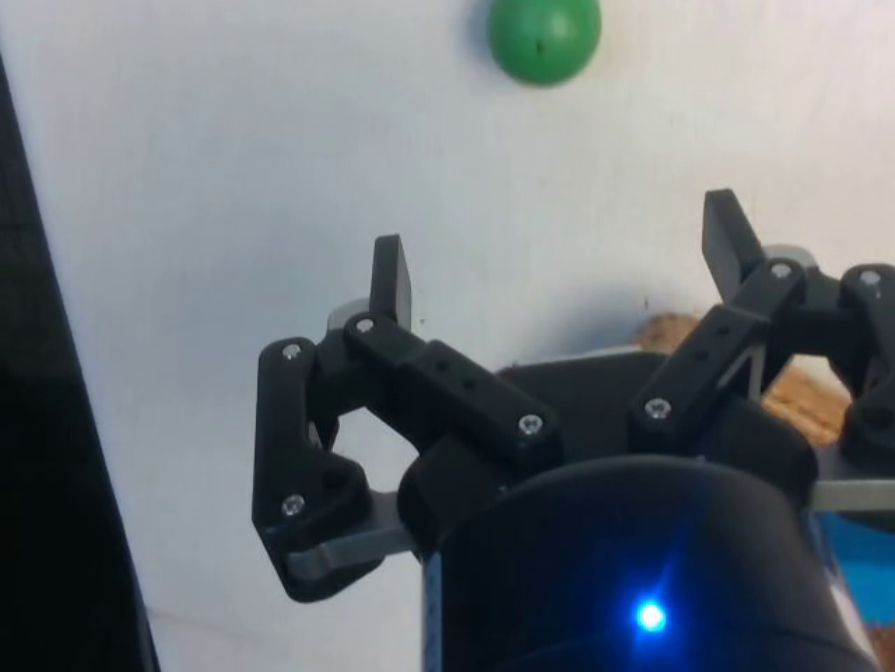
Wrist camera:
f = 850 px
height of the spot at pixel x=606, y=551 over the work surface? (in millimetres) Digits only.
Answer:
284
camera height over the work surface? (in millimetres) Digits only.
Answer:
354
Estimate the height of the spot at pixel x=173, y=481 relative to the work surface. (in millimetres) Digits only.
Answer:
0
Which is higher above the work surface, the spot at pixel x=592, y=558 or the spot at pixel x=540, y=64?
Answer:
spot at pixel x=592, y=558
